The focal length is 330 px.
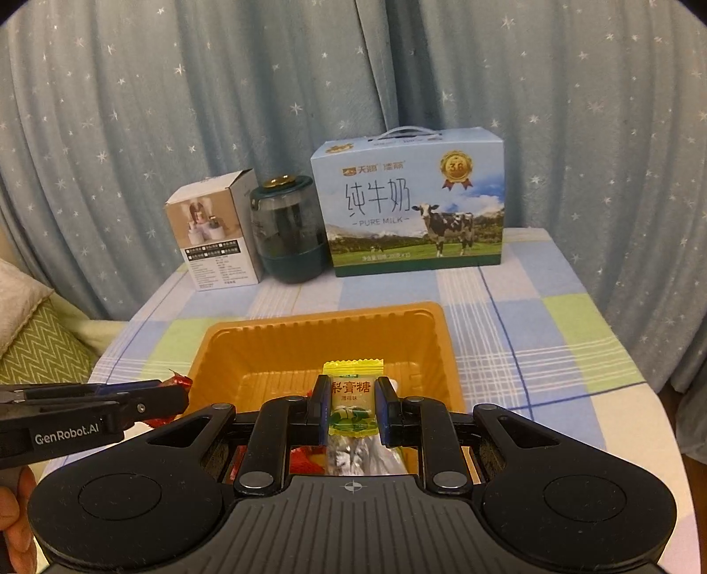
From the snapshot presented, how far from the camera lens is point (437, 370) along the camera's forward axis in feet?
0.967

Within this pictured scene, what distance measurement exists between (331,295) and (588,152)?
615mm

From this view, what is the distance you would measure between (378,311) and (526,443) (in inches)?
10.90

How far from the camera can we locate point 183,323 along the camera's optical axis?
0.509m

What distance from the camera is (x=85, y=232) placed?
0.815m

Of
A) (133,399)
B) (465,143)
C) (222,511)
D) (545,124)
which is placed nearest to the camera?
(222,511)

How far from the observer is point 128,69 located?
49.1 cm

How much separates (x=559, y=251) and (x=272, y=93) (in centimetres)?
65.8

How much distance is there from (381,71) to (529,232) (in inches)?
16.02

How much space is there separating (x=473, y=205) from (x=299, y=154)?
17.04 inches

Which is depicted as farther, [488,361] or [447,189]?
[447,189]

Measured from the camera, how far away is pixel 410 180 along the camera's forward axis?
0.435m

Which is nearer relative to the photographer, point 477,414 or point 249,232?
point 477,414

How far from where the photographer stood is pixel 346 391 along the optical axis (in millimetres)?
136

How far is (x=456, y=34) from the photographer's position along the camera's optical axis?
42.2cm

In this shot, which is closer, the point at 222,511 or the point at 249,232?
the point at 222,511

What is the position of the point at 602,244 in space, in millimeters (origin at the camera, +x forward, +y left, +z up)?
(621, -601, 147)

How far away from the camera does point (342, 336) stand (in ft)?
1.175

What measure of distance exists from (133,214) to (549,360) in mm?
991

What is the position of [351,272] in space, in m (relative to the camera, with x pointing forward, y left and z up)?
(0.535, 0.003, 0.054)

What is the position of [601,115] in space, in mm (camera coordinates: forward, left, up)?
(443, -506, 389)

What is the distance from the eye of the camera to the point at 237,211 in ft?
1.632

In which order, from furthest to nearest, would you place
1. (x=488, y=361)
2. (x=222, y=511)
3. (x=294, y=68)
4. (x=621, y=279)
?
1. (x=621, y=279)
2. (x=294, y=68)
3. (x=488, y=361)
4. (x=222, y=511)
